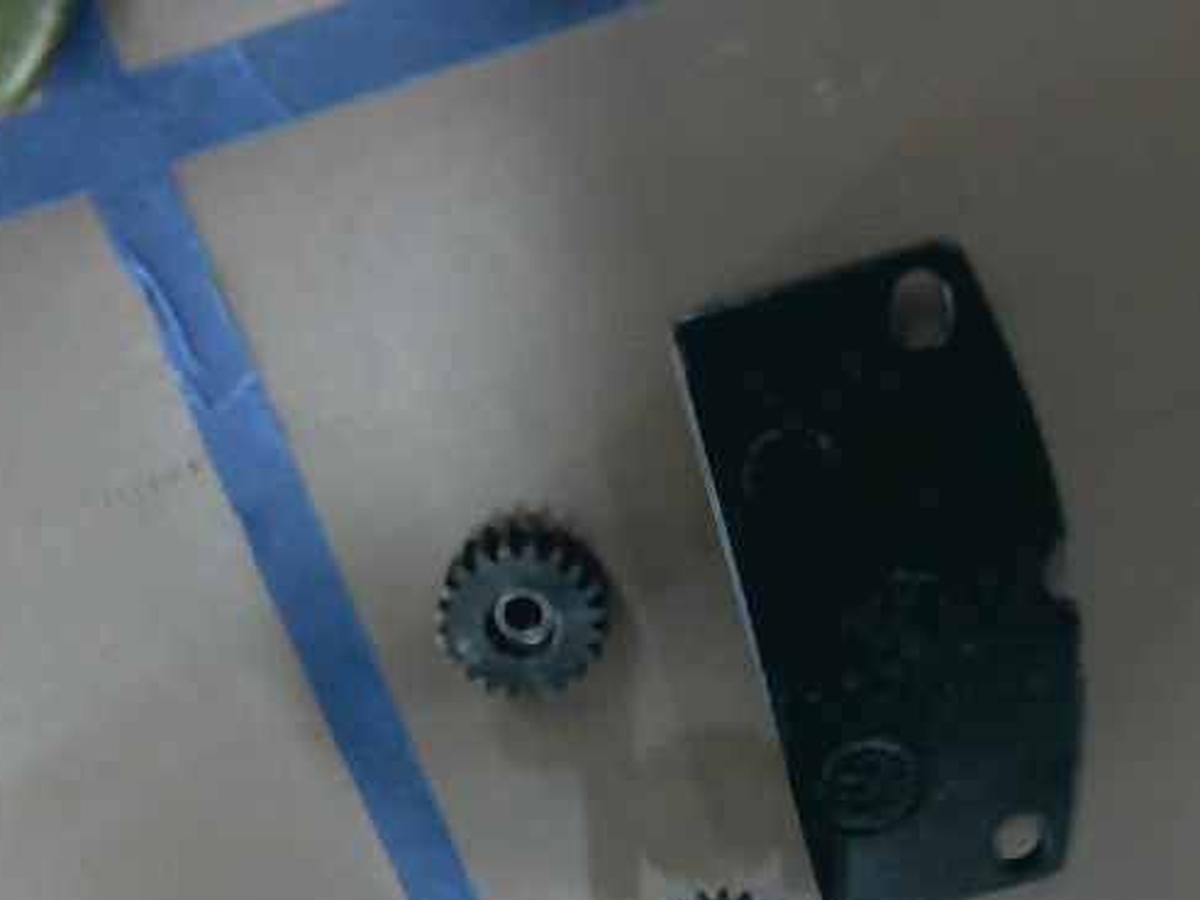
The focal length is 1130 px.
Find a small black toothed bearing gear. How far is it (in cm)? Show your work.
Pixel: (520, 610)
Edge pixels: (523, 515), (523, 693)
Apparent span = 693 − 515 = 178 px
True span ≈ 2.3 cm
Distance = focal length × true span ÷ apparent span = 1130 × 2.3 ÷ 178 = 14.6 cm
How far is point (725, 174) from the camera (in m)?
0.13
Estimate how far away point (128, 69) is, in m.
0.13
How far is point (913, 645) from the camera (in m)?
0.14
